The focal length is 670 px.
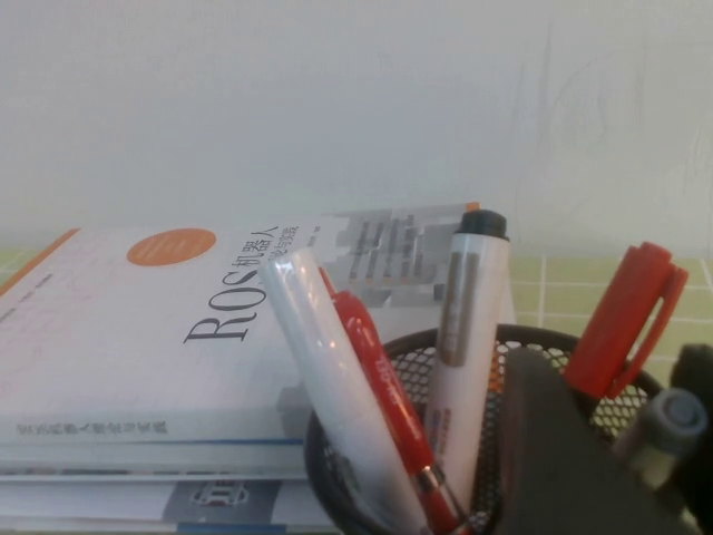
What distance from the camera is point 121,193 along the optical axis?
0.555 meters

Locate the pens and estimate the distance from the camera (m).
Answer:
(329, 367), 0.165 m

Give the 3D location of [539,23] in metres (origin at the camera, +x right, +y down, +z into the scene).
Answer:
(0.119, -0.156, 0.420)

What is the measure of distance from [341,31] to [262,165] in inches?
4.58

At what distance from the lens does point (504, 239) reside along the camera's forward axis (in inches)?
7.89

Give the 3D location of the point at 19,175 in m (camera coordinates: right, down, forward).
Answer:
(-0.277, -0.084, 0.574)

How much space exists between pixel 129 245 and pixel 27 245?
259 mm

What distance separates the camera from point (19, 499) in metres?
0.286

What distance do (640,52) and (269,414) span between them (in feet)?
1.062

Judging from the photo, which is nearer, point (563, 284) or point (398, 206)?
point (563, 284)

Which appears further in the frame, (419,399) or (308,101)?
(308,101)

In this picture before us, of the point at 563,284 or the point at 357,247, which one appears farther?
the point at 563,284

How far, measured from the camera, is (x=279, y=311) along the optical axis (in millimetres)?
165

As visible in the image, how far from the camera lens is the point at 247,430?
0.842 ft

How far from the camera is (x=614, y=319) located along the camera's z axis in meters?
0.178

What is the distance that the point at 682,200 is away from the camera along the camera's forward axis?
44.8 centimetres

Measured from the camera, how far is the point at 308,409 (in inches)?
9.79

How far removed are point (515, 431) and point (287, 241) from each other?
293mm
